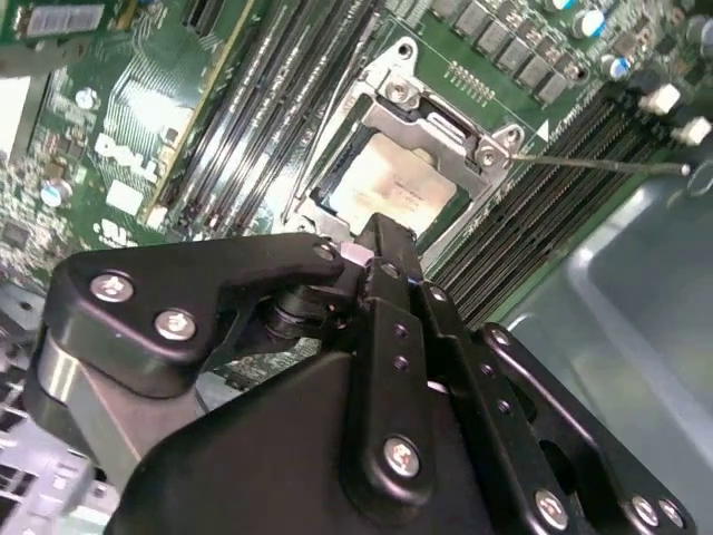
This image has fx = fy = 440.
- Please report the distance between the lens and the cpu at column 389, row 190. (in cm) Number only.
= 18.8
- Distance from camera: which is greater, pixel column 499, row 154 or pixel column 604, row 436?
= pixel column 499, row 154
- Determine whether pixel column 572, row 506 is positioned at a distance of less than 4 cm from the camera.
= no
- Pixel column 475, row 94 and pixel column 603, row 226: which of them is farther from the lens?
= pixel column 603, row 226
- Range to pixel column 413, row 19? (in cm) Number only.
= 16.2
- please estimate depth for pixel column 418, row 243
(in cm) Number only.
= 20.2
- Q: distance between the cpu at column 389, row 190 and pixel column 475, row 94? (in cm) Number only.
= 5.1
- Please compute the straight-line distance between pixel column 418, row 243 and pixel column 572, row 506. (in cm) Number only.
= 14.1
